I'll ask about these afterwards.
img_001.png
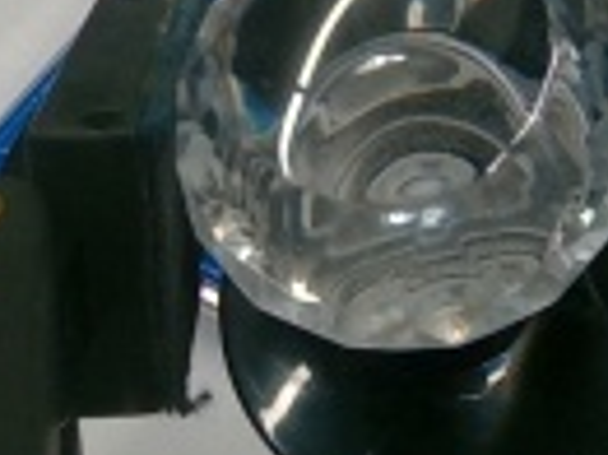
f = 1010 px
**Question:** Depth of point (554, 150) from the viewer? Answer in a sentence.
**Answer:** Seen from the camera, point (554, 150) lies at a depth of 0.086 m.

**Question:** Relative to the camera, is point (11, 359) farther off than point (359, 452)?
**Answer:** No

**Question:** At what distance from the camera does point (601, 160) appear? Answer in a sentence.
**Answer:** Along the camera's viewing axis, point (601, 160) is 0.087 m out.

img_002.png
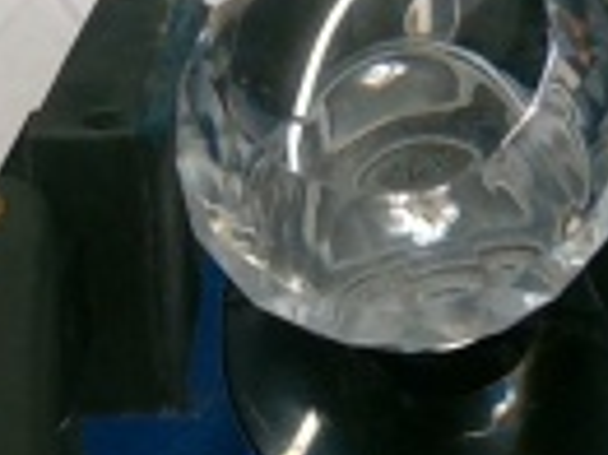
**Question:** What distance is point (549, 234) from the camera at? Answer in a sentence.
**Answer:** The estimated depth of point (549, 234) from the camera is 0.084 m.

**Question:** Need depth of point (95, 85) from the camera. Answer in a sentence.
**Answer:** From where the picture was taken, point (95, 85) is about 0.087 m away.

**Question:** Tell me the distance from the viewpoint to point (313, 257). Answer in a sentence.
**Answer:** From the lens, point (313, 257) is about 0.085 m away.

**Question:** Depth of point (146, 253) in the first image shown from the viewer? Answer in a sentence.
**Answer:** The range from the camera to point (146, 253) in the first image shown is 0.083 m.

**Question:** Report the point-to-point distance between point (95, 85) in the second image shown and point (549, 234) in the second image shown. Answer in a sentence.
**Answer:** Measured point to point, point (95, 85) in the second image shown and point (549, 234) in the second image shown are 0.041 m apart.

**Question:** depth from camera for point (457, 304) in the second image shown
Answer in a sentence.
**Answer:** Point (457, 304) in the second image shown appears at a camera distance of 0.085 m.

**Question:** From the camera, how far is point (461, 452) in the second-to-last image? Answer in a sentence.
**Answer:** The distance from the camera to point (461, 452) in the second-to-last image comes out to 0.099 m.

